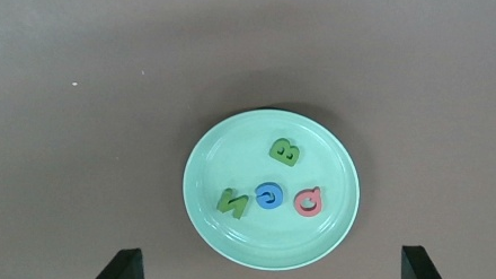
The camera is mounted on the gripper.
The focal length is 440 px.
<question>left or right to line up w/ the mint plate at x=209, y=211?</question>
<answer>left</answer>
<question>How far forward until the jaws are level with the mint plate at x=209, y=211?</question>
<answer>34.0 centimeters</answer>
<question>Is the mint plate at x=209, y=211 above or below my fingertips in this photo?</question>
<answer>above</answer>
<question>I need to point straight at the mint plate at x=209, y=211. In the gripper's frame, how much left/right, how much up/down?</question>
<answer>left 9.5 centimeters, down 11.7 centimeters</answer>
